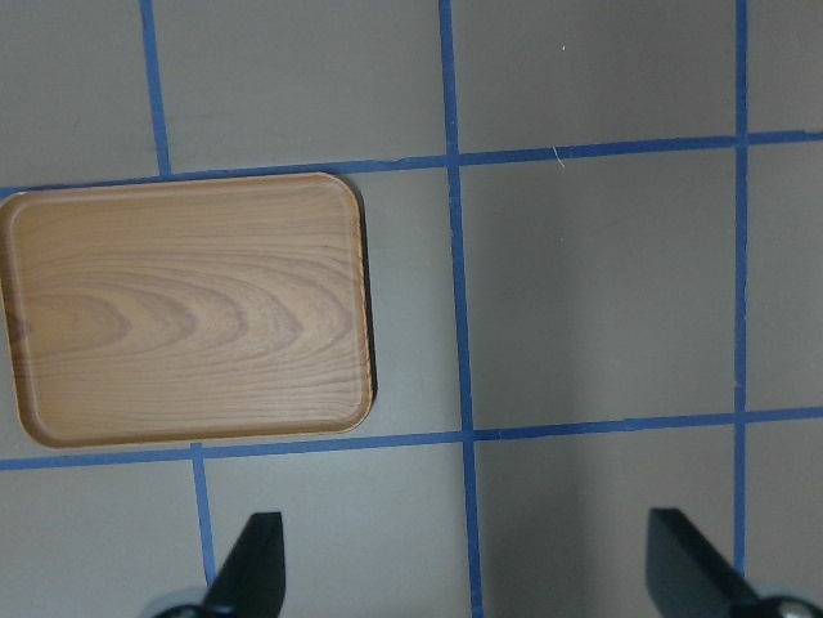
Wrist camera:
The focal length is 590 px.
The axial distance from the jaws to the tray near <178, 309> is 14.0 inches.
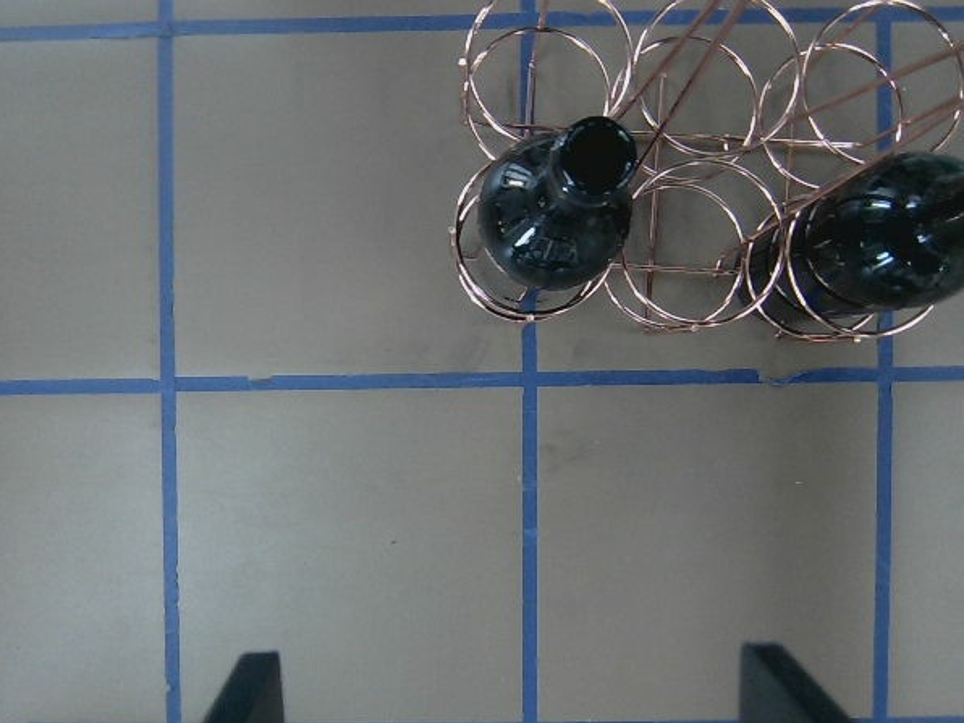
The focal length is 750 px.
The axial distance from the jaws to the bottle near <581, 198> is 4.0 inches.
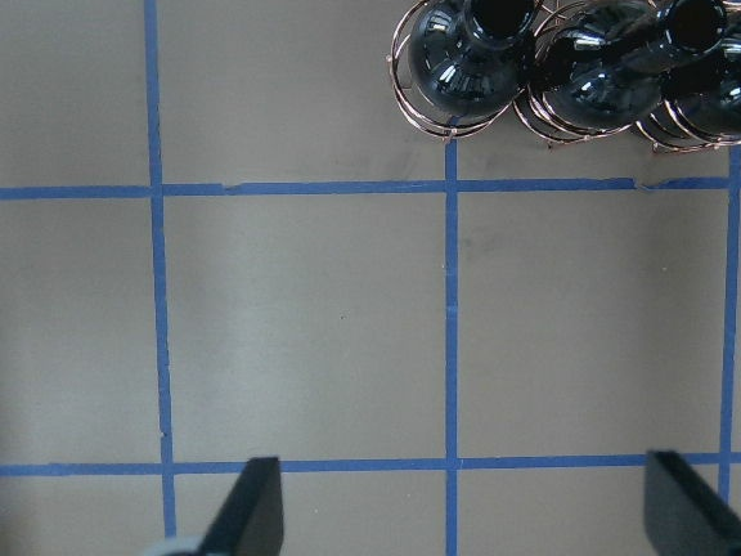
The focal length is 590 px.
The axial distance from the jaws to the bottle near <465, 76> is 7.0 inches.
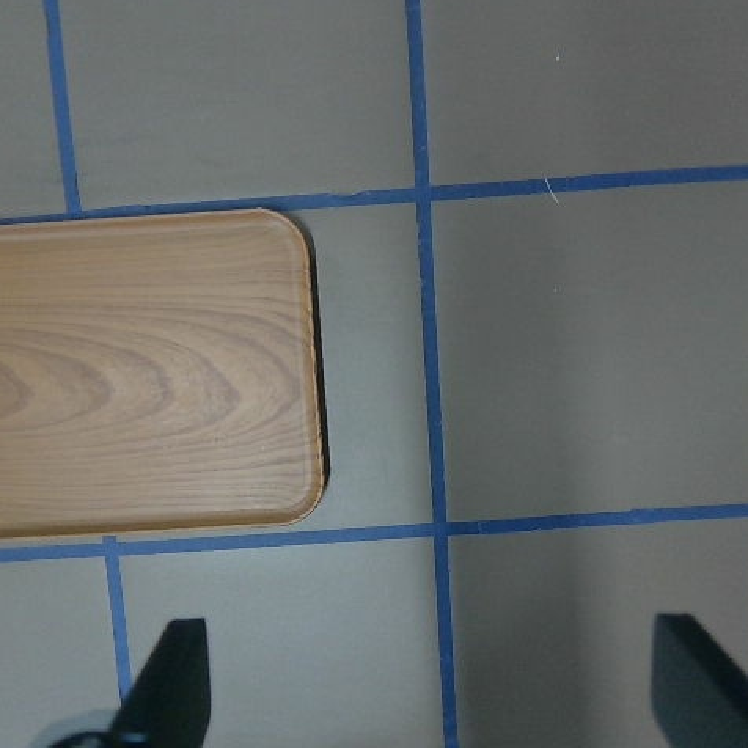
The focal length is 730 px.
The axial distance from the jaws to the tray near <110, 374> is 14.3 inches.
